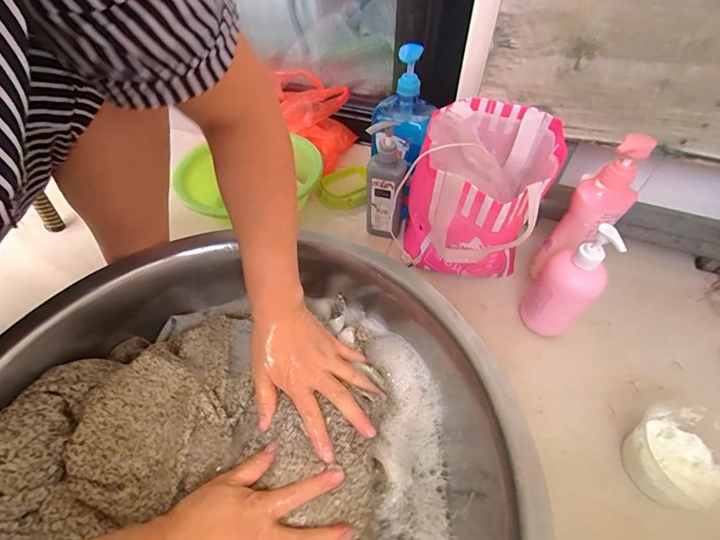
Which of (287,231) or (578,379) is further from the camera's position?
(578,379)

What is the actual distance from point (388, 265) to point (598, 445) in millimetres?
341

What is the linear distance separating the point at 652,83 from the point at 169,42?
1.710 ft

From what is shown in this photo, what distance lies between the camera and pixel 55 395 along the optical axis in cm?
35.8

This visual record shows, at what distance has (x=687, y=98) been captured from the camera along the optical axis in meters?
0.44

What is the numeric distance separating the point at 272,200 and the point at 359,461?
10.97 inches

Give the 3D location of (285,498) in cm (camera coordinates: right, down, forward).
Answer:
(-7.0, 21.6, 33.0)

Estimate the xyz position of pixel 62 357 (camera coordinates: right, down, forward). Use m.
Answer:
(-0.358, 0.105, 0.419)

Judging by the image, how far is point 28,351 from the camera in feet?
1.46

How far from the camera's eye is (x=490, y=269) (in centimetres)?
52.8

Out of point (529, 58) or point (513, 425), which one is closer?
point (513, 425)

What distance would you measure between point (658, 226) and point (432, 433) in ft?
1.69

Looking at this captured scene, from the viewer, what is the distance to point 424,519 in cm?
34.9

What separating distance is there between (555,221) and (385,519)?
52.4 centimetres

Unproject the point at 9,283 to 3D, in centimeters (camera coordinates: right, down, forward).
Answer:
(-64.3, 2.5, 63.7)

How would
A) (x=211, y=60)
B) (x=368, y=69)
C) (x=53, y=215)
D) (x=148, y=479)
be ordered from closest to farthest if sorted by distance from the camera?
(x=211, y=60), (x=148, y=479), (x=53, y=215), (x=368, y=69)

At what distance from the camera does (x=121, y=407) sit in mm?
360

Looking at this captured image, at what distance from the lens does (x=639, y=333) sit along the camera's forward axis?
53.9 cm

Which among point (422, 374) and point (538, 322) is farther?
point (538, 322)

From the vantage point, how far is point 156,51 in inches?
8.31

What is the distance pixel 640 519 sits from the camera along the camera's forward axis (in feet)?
1.26

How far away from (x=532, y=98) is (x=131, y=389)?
622mm

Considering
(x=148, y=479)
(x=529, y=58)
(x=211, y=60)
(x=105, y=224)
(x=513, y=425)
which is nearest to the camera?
(x=211, y=60)
